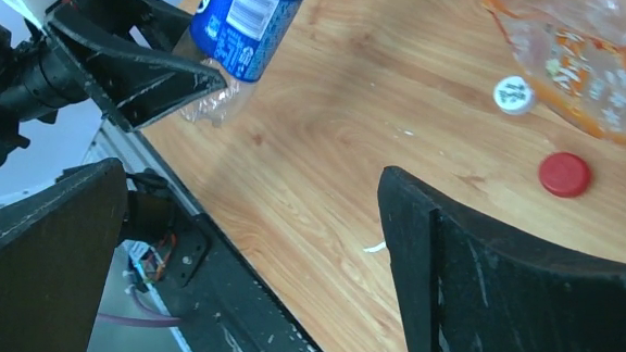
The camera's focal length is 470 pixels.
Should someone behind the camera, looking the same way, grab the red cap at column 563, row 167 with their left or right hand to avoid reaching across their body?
right
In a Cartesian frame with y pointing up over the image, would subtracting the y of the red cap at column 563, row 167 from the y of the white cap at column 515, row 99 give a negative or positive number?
positive
